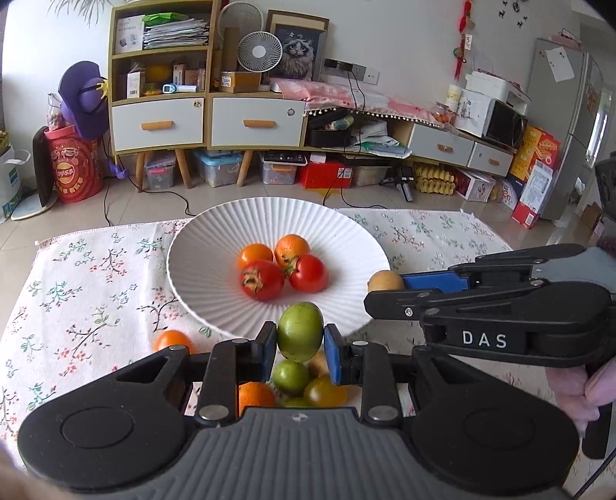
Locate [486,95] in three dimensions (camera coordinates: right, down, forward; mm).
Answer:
(1022, -916, 1122)

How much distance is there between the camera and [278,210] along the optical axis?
0.330 m

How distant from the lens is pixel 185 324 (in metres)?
0.227

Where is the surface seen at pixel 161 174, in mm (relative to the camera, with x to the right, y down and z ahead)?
(-558, -360, 1024)

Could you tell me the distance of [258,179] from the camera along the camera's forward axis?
4.008ft

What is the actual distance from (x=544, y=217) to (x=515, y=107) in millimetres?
895

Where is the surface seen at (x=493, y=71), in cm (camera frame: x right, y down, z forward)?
(127.4, -125.9, 123.6)

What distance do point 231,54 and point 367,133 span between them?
67.3 centimetres

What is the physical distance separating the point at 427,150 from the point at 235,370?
1449mm

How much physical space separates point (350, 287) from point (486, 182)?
5.551ft

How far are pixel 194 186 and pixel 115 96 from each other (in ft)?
1.695

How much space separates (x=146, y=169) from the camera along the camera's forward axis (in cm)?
99.6

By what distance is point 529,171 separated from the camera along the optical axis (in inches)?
54.82

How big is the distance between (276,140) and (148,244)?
88.2 centimetres

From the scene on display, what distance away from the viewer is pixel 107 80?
69.3cm

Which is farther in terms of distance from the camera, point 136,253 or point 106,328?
point 136,253

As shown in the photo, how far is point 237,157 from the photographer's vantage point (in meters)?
1.104

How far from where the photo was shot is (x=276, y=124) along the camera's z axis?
1.003 metres

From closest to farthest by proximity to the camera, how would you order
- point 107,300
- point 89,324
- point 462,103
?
point 89,324 < point 107,300 < point 462,103

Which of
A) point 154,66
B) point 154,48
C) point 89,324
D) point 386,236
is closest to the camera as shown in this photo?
point 89,324

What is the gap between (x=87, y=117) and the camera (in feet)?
2.504

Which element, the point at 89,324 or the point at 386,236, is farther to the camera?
the point at 386,236

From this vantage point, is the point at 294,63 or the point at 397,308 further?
the point at 294,63
